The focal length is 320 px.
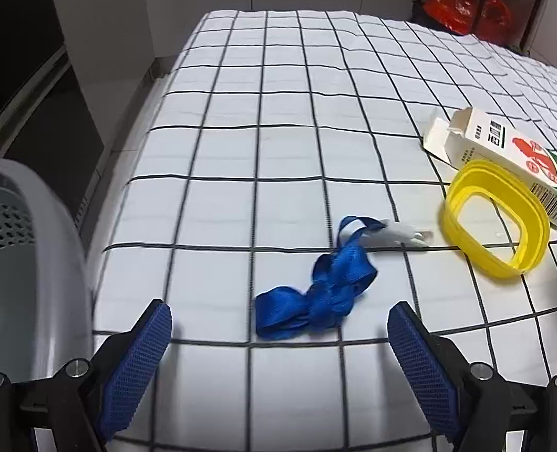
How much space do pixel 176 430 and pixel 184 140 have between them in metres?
0.168

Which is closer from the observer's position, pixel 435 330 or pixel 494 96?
pixel 435 330

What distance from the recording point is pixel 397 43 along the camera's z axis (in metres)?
0.313

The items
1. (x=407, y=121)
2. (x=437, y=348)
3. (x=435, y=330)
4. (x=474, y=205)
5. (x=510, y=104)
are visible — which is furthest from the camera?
(x=510, y=104)

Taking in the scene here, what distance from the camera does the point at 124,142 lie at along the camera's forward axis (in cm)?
82.5

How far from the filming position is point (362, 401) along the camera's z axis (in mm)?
115

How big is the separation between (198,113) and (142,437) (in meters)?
0.204

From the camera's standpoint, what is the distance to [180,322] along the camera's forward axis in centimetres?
13.2

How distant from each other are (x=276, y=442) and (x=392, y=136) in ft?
0.650

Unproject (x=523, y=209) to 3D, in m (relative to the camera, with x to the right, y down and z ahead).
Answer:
(0.161, -0.010, 0.167)

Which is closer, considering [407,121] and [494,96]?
[407,121]

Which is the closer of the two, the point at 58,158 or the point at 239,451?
the point at 239,451

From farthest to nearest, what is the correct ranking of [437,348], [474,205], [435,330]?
[474,205] > [435,330] > [437,348]

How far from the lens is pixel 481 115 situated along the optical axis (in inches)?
7.61

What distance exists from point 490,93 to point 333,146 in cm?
21.7

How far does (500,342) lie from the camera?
12.7 cm

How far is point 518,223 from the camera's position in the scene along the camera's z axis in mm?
168

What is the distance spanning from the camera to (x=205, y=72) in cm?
25.4

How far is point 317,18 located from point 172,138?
10.76 inches

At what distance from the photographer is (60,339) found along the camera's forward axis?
103 millimetres

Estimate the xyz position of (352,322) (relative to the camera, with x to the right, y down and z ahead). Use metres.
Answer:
(0.032, 0.043, 0.135)

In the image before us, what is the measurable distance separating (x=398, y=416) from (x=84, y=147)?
720mm

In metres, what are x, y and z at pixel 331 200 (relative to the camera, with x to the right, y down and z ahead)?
(0.029, -0.014, 0.175)
